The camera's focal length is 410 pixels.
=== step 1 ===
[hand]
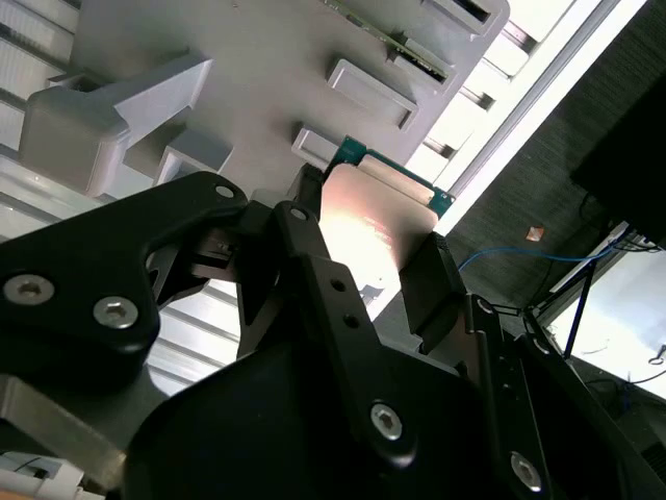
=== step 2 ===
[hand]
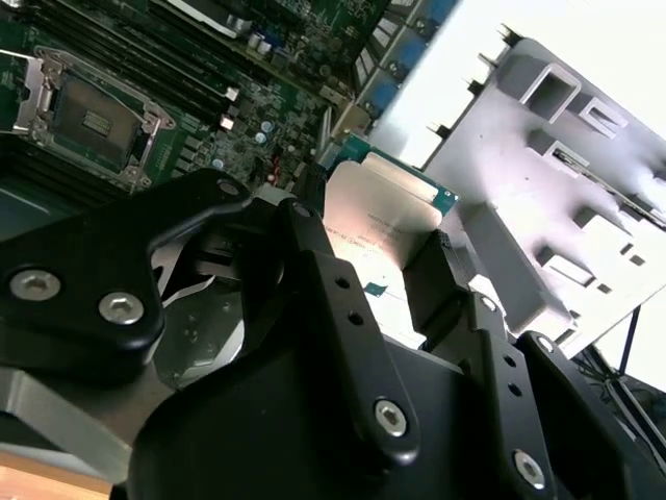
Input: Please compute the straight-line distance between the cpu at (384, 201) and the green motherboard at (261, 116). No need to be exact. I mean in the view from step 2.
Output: 20 centimetres
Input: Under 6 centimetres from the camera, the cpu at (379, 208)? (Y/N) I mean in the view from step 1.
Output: N
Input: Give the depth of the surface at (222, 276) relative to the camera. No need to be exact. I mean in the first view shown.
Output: 11 centimetres
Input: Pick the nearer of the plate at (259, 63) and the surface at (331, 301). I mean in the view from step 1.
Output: the surface at (331, 301)
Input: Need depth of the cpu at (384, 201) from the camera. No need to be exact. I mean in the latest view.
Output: 14 centimetres
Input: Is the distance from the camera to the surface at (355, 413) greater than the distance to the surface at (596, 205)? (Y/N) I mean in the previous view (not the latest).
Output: N
